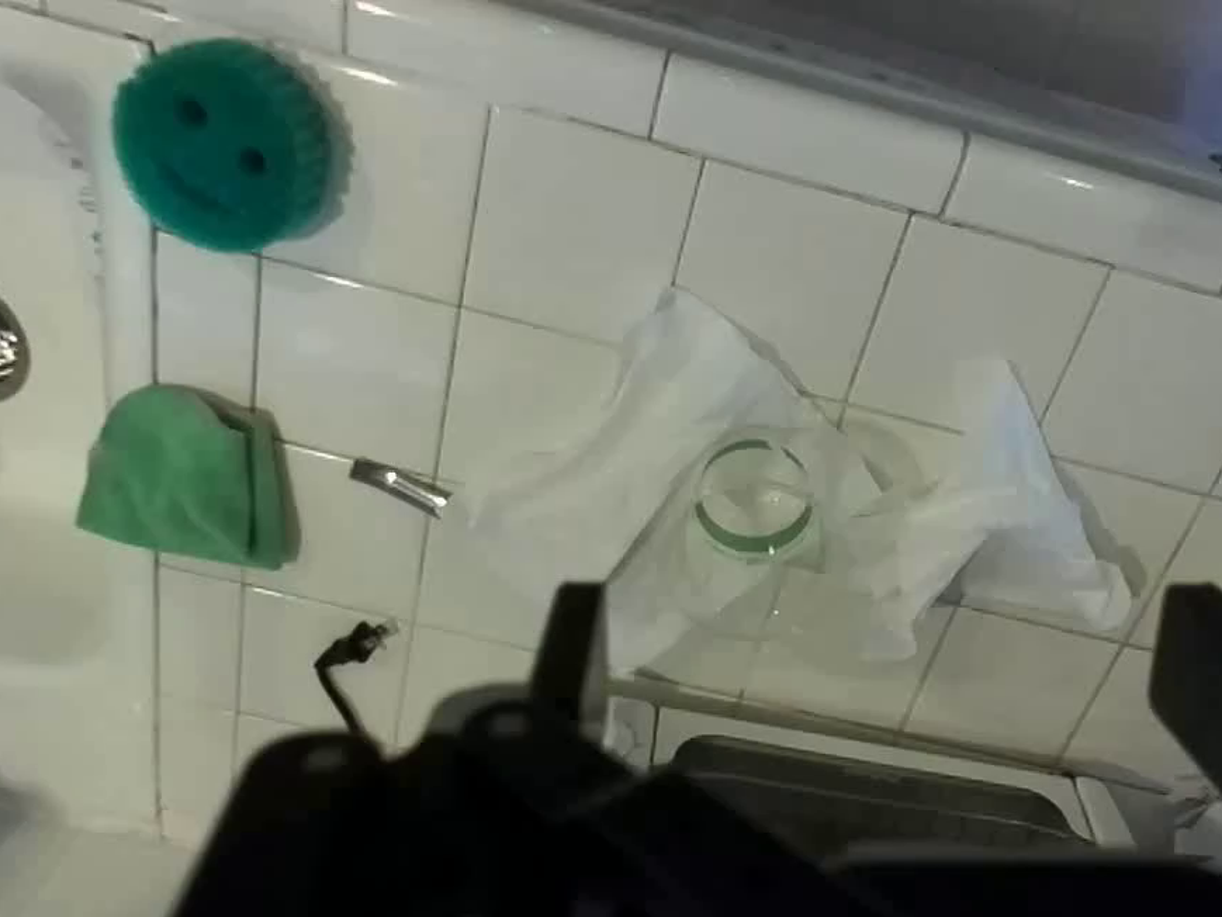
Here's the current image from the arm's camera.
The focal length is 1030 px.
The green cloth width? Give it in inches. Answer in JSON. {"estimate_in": 4.8}
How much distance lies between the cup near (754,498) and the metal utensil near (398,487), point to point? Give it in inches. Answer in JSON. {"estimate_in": 8.5}
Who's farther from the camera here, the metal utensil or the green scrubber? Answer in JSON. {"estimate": "metal utensil"}
